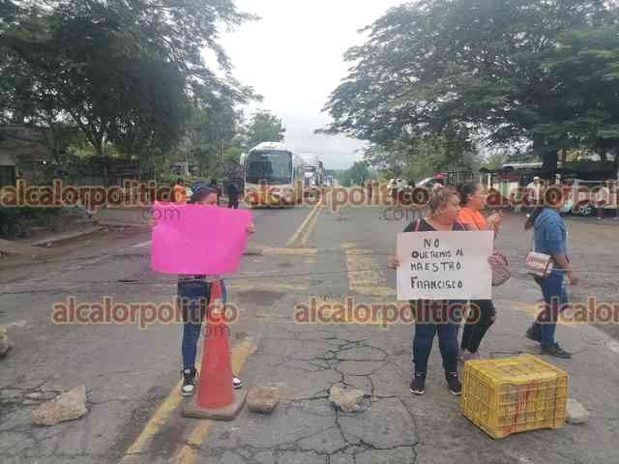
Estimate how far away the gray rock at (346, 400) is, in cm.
369.1
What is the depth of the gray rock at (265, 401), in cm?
361.1
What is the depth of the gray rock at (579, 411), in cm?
351.6
